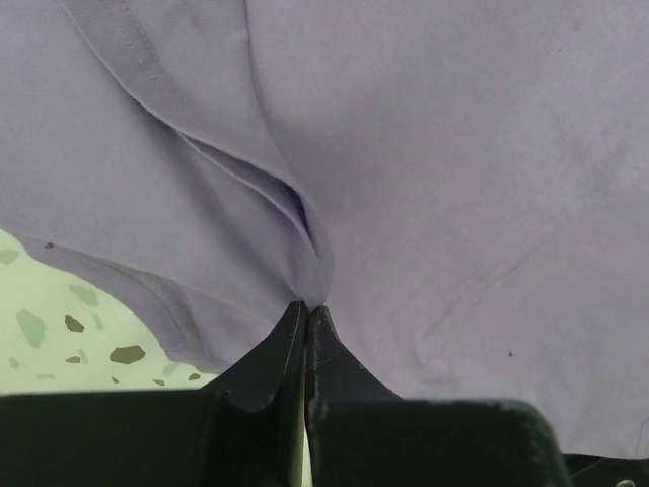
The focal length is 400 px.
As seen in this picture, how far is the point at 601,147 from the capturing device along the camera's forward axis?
0.187 meters

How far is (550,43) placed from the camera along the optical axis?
0.168 m

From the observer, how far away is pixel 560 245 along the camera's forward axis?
0.677ft

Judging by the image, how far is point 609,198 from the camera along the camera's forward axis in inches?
7.75

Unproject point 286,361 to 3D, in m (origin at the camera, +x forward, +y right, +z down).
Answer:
(0.089, -0.010, 0.026)

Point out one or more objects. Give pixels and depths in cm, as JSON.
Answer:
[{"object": "cloth", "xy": [405, 152], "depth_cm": 18.5}]

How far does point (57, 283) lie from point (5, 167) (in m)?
0.064

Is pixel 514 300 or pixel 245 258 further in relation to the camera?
pixel 514 300

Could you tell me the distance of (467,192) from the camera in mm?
194

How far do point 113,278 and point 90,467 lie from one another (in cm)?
19.3

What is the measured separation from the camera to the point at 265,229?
0.192 metres

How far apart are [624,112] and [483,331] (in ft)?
0.425

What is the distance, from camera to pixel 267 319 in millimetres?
206

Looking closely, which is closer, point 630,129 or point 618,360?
point 630,129

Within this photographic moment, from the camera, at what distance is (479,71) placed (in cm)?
17.2

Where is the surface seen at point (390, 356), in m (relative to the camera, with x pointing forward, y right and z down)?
(0.232, 0.035, 0.065)

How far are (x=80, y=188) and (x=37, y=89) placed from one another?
0.143 feet
